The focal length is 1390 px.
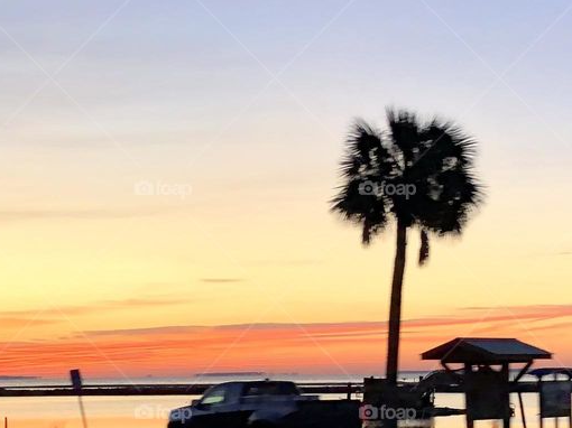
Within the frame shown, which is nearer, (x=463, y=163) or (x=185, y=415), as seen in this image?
(x=185, y=415)

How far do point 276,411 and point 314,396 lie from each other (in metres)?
1.20

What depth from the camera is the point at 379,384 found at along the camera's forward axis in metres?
36.6

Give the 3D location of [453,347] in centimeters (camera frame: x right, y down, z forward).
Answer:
(405, 324, 3339)

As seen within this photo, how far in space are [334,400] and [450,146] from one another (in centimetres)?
1480

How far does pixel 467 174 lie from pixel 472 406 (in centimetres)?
1110

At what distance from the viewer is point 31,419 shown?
72.4 m

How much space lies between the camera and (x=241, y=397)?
30.0 m

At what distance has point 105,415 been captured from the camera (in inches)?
3143

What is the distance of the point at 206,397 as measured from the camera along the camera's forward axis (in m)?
30.8

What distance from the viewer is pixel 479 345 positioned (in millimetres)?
32927

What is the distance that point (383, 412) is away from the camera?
113 ft

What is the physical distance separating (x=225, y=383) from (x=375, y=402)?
5929 mm

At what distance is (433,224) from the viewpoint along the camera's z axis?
42.1 m

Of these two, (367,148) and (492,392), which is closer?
(492,392)

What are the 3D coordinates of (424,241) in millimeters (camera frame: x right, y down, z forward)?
(4275, 847, 42852)

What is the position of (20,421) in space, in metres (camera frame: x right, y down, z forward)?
(-13.27, 10.43, 70.33)

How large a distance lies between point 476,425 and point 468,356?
25837 millimetres

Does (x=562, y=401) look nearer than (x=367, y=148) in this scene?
Yes

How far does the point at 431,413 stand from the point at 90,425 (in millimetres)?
23695

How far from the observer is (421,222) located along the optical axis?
42.2 meters
